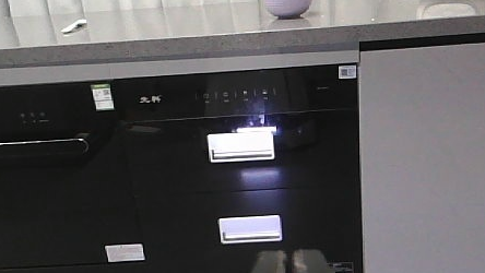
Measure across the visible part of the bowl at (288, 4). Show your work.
True span: about 11.0 cm
Opposite edges: (264, 4), (309, 4)
Span in the image = 309 - 264 = 45 px
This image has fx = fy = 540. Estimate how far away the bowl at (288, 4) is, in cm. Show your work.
Depth = focal length * true span / span in the image = 540 * 11.0 / 45 = 132.0 cm
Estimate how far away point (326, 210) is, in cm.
139.4
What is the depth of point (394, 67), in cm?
123.3
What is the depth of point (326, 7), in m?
1.512
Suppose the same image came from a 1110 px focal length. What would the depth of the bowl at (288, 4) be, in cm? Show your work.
Depth = focal length * true span / span in the image = 1110 * 11.0 / 45 = 271.3 cm
